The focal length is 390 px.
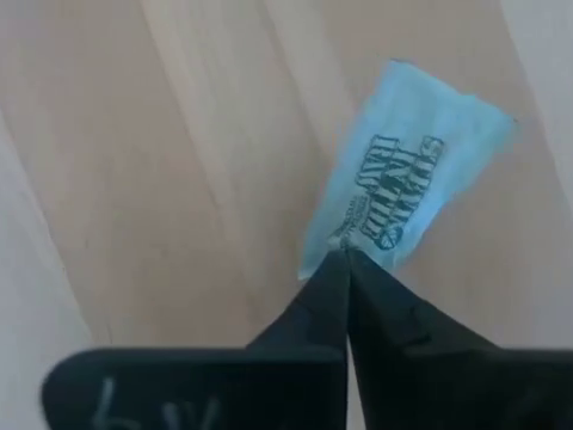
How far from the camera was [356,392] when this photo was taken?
10.6 cm

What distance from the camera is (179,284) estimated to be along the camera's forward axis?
10.8 cm

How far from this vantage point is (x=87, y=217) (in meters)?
0.109

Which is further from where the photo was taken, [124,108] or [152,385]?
[124,108]

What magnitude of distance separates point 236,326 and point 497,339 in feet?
0.238

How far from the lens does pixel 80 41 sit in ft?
0.349

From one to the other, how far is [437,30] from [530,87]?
0.030 m

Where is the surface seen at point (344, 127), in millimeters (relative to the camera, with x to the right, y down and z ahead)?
(16, -24, 104)

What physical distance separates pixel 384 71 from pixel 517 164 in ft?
0.145

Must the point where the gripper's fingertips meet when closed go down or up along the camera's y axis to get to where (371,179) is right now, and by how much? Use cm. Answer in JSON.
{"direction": "up", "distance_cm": 2.8}

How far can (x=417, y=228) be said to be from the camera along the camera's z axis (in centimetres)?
10.4

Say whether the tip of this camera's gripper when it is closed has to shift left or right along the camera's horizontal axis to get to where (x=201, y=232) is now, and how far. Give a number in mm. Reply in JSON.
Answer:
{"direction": "left", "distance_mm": 39}

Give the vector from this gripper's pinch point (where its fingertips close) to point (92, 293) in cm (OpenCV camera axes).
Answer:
(-6.9, 0.3, 0.1)

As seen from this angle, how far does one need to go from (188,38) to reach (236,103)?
22 millimetres

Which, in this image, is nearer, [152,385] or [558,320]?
[152,385]

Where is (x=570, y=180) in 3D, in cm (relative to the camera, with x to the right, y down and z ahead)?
(7.8, -0.9, 10.2)

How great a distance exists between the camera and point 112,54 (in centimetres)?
10.6

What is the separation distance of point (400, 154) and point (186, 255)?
6.4 centimetres

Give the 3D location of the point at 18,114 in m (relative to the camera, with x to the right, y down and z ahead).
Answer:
(-0.073, -0.027, 0.108)

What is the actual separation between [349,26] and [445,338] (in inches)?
3.24

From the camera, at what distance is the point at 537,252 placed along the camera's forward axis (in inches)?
4.07

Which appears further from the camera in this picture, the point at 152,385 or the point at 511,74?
the point at 511,74

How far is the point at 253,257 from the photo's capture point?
0.107 metres

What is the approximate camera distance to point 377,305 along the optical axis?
0.073m

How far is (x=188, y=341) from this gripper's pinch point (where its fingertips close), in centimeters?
4.6
